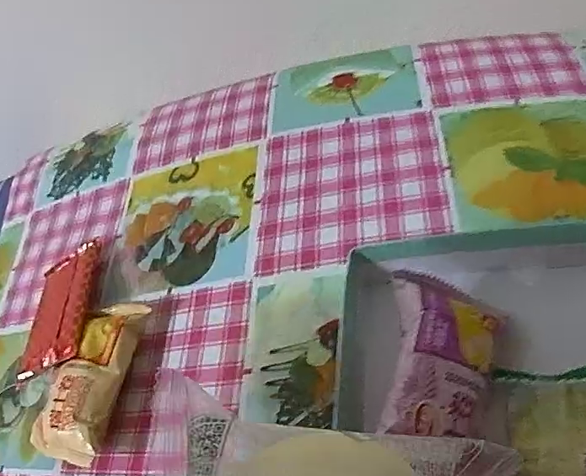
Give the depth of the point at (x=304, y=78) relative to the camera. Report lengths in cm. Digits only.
41.8
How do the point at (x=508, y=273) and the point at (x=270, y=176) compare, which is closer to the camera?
point at (x=508, y=273)
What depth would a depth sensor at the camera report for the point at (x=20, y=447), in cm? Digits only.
29.9
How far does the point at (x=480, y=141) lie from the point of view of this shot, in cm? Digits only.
32.1
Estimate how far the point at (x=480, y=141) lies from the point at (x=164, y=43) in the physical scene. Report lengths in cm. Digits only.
27.7
